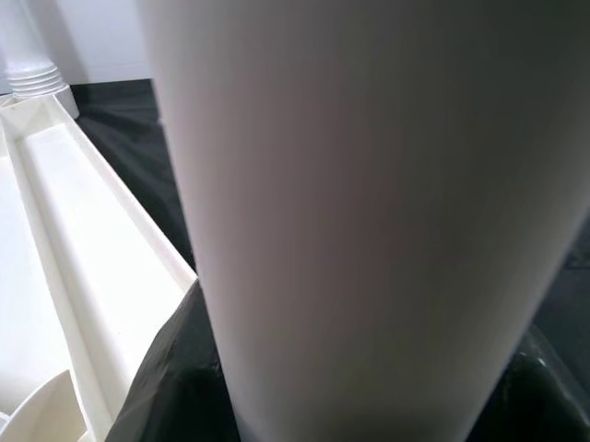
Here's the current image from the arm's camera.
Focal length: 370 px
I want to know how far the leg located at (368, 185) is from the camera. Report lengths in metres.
The leg located at (368, 185) sits 0.045 m from the camera.
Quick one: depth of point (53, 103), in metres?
Point (53, 103) appears at a camera distance of 0.475 m.
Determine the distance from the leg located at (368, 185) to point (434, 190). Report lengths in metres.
The vector from the leg located at (368, 185) to point (434, 190) has a length of 0.008 m.
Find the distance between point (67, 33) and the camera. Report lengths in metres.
In this image, the depth of point (67, 33) is roughly 0.444 m.
